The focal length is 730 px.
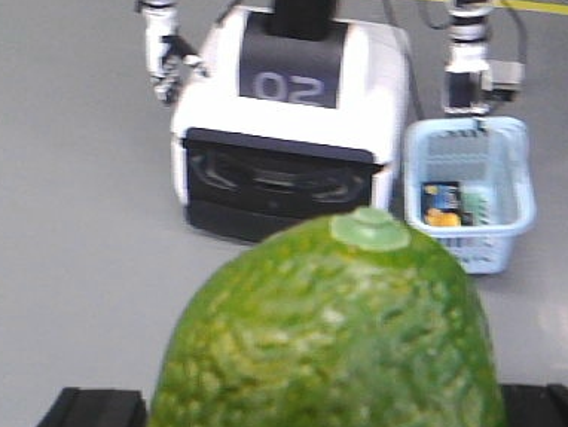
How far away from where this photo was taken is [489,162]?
5.394ft

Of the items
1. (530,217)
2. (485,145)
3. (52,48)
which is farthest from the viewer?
(52,48)

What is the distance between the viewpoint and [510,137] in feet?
4.73

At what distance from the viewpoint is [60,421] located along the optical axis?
10.8cm

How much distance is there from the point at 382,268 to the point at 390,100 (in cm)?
147.2

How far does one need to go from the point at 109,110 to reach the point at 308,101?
2.371 feet

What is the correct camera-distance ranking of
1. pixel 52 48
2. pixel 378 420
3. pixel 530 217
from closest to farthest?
pixel 378 420 < pixel 530 217 < pixel 52 48

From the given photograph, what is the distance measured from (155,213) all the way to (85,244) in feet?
0.57

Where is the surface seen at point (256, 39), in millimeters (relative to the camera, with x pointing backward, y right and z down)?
(-1469, -54, -343)

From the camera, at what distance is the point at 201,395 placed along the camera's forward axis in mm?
100

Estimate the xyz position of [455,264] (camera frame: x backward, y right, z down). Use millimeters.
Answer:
(-117, 28, 8)

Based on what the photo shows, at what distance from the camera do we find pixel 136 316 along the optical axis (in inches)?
59.55

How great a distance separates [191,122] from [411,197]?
47.4cm

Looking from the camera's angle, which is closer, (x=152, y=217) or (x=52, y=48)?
(x=152, y=217)

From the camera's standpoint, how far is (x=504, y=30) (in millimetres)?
2339

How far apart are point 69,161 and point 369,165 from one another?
0.80m

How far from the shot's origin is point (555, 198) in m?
1.80

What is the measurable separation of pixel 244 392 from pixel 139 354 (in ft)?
4.59

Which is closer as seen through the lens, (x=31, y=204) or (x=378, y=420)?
(x=378, y=420)

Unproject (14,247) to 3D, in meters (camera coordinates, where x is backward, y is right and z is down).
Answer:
(-1.643, -0.592, 0.077)

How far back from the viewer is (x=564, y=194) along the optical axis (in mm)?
1805

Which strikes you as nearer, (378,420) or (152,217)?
(378,420)

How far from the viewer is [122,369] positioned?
1419mm
